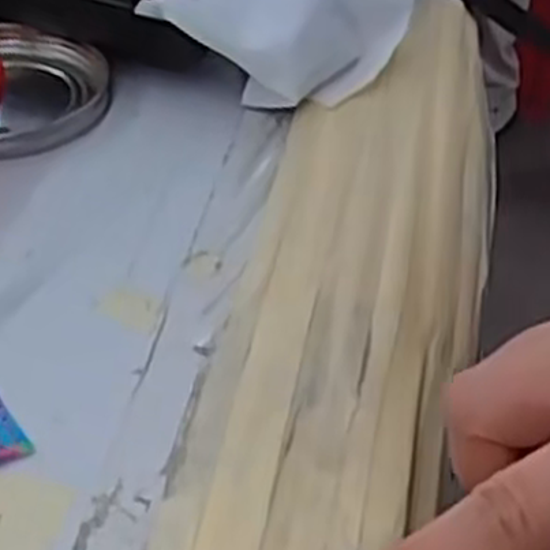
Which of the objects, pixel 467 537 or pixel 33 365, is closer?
pixel 467 537

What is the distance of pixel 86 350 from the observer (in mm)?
292

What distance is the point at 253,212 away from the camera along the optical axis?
0.34 metres

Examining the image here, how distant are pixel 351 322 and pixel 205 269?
0.05m

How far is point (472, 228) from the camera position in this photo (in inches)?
13.71

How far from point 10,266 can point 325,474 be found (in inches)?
4.67

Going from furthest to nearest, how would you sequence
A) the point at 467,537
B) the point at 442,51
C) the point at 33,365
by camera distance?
the point at 442,51
the point at 33,365
the point at 467,537

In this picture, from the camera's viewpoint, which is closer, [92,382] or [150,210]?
[92,382]

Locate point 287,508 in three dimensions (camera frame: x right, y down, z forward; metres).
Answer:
(0.003, 0.055, 0.253)

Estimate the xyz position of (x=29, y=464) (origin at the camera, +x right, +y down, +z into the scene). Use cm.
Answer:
(-6.0, 4.6, 26.0)

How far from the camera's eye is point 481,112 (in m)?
0.40

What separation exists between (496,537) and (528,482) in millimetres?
12

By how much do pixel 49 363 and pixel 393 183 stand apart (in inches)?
4.94

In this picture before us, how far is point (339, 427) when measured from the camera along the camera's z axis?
26.9cm

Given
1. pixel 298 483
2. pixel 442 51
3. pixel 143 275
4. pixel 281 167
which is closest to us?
pixel 298 483

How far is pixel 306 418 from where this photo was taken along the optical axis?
269mm

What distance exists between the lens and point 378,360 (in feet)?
0.93

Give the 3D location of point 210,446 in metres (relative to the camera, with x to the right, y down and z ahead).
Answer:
(-0.016, 0.042, 0.265)

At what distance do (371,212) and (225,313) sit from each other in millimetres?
62

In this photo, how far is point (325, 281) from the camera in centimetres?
30.4

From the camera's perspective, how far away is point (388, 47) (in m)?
0.39

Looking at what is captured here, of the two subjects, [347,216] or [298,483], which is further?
[347,216]

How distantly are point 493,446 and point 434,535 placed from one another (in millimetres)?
30
